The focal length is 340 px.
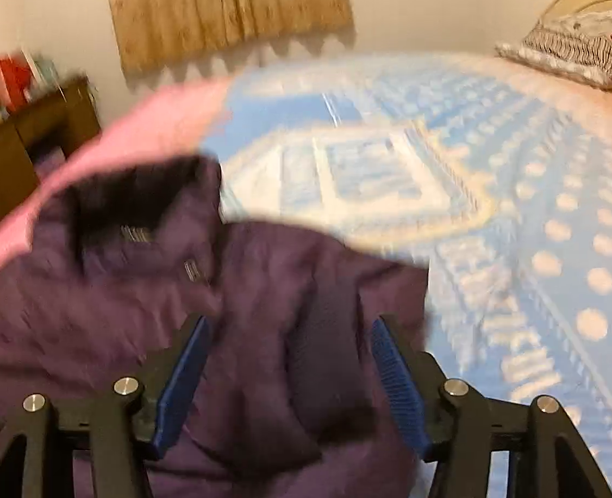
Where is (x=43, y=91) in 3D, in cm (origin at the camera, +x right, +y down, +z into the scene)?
(-155.8, -92.6, 136.3)

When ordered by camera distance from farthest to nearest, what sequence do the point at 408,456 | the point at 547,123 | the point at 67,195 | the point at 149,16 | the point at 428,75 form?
the point at 149,16
the point at 428,75
the point at 547,123
the point at 67,195
the point at 408,456

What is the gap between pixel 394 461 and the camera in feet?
0.46

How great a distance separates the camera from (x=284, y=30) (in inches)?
64.62

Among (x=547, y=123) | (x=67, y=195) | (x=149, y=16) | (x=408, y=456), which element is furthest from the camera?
(x=149, y=16)

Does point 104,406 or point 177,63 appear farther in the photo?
point 177,63

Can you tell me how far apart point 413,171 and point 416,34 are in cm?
190.4

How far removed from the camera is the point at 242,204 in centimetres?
39.1

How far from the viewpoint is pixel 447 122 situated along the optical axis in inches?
20.34

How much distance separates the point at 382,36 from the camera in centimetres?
173.1

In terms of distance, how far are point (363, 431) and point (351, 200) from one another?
264 mm

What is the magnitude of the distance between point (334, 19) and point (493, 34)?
105.0 centimetres

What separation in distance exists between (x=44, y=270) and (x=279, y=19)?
1.89 metres

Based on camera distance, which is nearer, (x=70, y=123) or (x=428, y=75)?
(x=428, y=75)

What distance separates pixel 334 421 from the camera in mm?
156

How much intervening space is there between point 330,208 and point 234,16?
1796 mm

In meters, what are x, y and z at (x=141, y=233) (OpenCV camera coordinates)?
(-0.179, -0.016, 0.332)

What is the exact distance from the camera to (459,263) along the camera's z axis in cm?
27.3

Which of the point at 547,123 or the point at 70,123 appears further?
the point at 70,123

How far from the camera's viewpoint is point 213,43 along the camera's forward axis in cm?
164.0

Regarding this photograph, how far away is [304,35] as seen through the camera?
67.64 inches

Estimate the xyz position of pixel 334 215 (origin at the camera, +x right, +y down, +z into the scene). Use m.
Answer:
(0.031, -0.036, 0.357)

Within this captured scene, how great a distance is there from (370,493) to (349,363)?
72 mm
